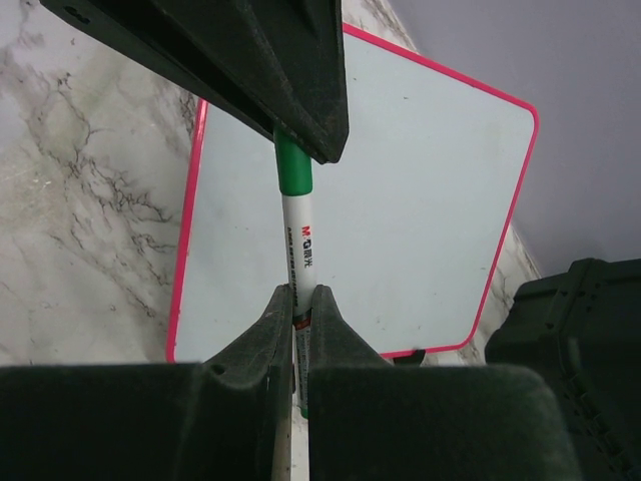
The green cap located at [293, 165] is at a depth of 11.7 centimetres.
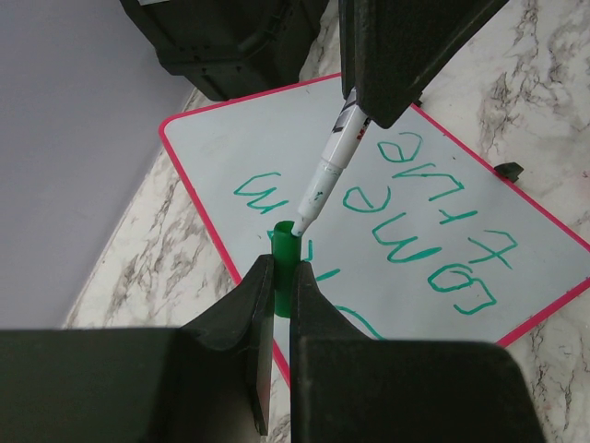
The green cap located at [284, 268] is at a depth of 14.2 centimetres.
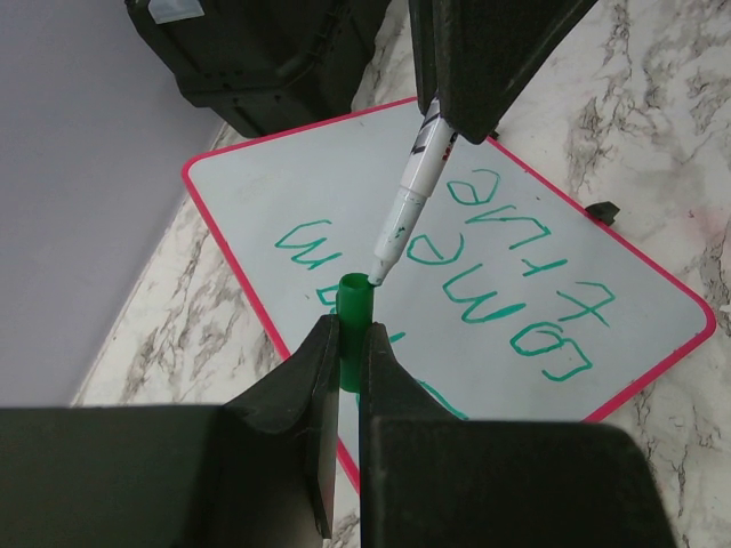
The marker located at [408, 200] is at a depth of 12.1 centimetres.
